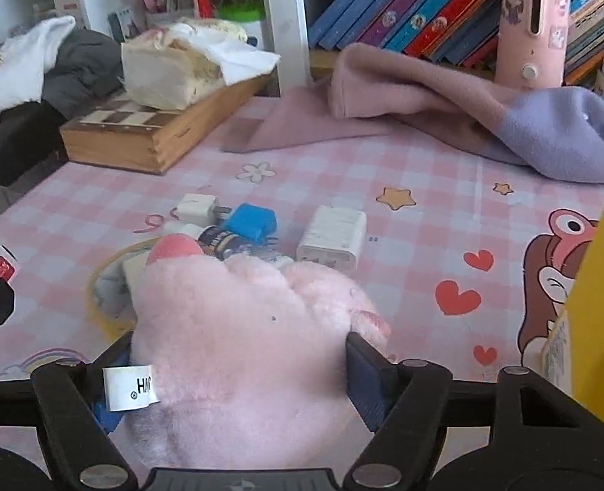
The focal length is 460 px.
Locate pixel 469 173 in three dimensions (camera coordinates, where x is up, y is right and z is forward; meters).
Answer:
(0.069, 0.168, 0.441)

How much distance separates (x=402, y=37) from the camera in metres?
0.572

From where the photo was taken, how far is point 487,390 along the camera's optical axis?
8.6 cm

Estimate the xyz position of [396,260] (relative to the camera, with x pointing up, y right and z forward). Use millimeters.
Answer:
(-12, 73, 354)

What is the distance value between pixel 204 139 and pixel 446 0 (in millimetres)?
358

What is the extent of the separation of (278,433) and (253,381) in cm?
1.7

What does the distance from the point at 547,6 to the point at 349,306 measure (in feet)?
1.478

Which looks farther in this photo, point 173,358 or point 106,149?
point 106,149

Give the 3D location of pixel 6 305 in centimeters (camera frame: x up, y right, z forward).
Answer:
(-2.3, -10.7, 14.5)

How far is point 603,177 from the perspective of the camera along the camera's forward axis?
0.404m

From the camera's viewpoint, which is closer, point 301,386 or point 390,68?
point 301,386

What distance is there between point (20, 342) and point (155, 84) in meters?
0.300

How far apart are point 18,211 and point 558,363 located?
0.509m

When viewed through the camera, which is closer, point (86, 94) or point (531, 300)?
point (531, 300)

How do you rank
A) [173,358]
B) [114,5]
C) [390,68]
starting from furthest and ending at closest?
[114,5] > [390,68] > [173,358]

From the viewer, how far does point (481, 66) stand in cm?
55.7

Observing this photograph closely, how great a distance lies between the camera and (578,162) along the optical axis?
1.312 feet

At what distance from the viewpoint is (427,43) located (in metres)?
0.564

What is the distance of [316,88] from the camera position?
51.0 cm

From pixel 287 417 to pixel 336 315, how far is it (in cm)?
3.6

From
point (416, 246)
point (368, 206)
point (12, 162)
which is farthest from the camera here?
point (12, 162)

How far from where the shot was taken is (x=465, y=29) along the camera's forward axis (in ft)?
1.738

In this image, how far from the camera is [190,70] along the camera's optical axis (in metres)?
0.437
